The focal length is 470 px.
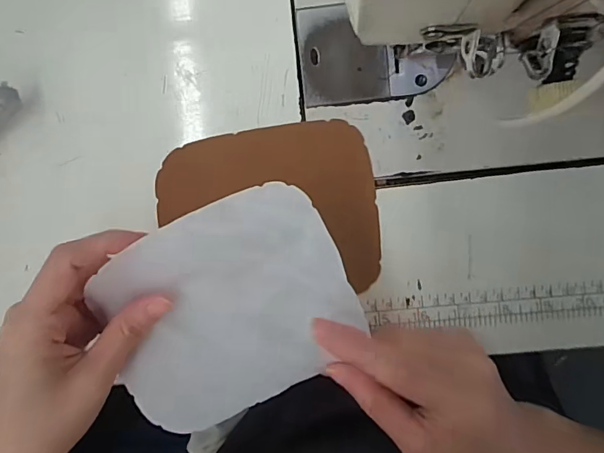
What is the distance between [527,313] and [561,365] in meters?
0.860

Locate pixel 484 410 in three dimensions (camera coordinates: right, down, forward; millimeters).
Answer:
(81, 82, 217)

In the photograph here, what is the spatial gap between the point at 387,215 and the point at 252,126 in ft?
0.343

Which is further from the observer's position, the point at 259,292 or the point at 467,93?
the point at 467,93

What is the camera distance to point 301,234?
0.749ft

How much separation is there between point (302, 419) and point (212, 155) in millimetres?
263

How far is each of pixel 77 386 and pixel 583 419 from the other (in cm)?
102.0

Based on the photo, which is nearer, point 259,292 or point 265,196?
point 265,196

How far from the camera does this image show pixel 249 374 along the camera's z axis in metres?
0.267

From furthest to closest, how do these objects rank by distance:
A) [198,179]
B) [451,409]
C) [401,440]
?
[198,179] > [401,440] > [451,409]

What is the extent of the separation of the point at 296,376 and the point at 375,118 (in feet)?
0.535

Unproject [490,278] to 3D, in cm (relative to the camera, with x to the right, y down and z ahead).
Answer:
(11.8, 3.2, 29.9)

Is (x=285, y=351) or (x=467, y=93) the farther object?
(x=467, y=93)

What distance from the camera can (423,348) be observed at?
23.6 cm

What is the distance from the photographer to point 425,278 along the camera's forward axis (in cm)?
30.2

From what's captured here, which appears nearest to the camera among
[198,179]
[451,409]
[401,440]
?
[451,409]

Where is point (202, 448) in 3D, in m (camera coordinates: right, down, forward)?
(-0.099, 0.221, 0.480)

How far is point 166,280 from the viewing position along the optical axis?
251 mm

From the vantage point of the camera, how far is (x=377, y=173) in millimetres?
298

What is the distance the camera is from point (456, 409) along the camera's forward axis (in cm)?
21.8

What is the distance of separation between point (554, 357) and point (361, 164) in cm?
93.7

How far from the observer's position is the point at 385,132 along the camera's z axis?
295mm

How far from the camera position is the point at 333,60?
0.292 metres
